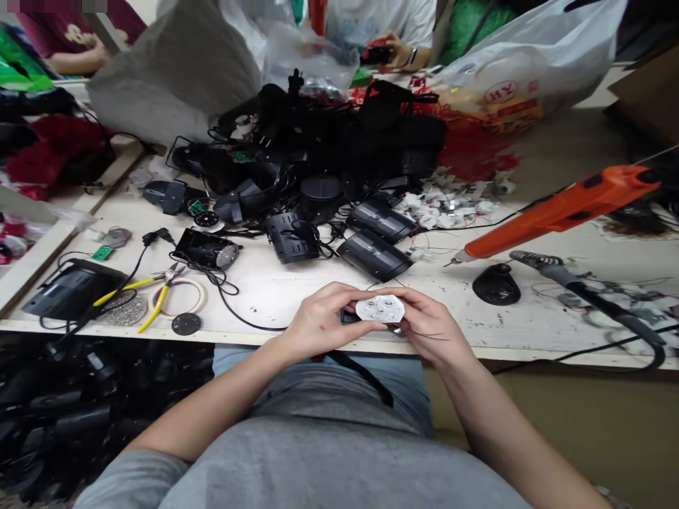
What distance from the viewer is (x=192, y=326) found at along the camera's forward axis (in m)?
0.318

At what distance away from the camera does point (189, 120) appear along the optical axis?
42.2cm

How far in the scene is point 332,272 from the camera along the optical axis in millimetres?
413

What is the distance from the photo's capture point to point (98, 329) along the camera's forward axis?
0.960 feet

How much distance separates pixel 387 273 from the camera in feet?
1.193

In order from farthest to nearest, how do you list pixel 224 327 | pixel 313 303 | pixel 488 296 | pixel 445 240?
pixel 445 240 > pixel 488 296 > pixel 224 327 > pixel 313 303

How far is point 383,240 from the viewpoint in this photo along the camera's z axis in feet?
1.316

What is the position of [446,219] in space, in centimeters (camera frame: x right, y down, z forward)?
(20.0, -9.1, 47.9)

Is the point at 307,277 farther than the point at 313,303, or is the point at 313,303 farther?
the point at 307,277

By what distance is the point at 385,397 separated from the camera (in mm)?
362

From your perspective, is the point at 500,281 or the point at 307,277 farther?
the point at 500,281

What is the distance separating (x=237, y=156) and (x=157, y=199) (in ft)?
0.695

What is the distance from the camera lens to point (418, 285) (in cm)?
42.4

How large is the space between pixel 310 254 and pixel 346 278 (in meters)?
0.097

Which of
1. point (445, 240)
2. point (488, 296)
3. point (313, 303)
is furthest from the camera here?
point (445, 240)

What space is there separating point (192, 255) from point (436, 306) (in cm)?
42.4

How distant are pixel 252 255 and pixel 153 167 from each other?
0.419 m

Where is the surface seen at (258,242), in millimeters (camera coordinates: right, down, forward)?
(-164, -32, 423)

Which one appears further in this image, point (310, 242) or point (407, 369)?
point (407, 369)

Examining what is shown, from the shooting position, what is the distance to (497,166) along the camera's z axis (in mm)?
606

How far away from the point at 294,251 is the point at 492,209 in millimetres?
417

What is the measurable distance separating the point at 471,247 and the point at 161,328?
1.616 ft

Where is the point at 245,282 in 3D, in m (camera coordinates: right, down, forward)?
(-0.171, 0.066, 0.374)
